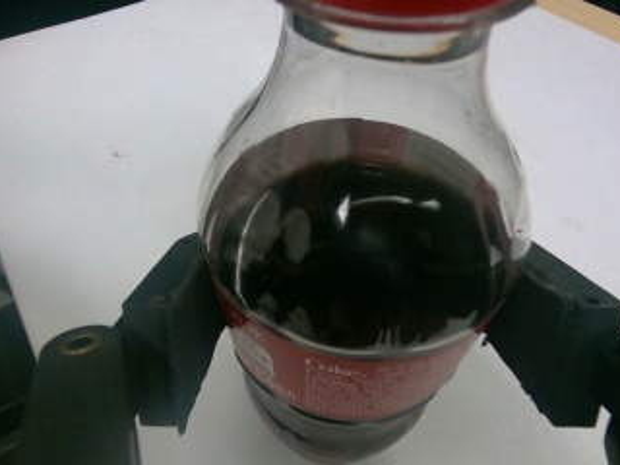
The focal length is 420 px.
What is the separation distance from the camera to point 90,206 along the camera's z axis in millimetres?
254

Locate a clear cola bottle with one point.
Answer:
(365, 241)

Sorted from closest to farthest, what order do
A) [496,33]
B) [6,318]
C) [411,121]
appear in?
1. [411,121]
2. [6,318]
3. [496,33]

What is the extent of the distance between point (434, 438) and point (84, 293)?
0.184 m

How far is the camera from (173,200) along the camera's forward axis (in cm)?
25.7

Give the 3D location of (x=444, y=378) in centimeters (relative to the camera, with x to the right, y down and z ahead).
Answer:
(2.9, 3.2, 9.2)

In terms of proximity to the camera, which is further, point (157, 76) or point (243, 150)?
point (157, 76)

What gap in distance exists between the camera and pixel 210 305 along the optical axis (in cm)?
9.5

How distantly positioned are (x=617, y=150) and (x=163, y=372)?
0.326m

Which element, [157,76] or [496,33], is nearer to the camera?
[157,76]

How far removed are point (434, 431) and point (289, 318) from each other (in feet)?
0.463

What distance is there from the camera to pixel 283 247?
7.2 centimetres

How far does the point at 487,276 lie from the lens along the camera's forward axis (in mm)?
75

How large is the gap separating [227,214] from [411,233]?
0.033m

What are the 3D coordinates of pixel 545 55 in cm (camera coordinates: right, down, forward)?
(20.1, -15.2, 35.6)

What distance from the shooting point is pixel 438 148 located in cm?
6.8

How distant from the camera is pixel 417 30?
0.063m

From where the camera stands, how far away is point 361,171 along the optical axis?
0.224ft
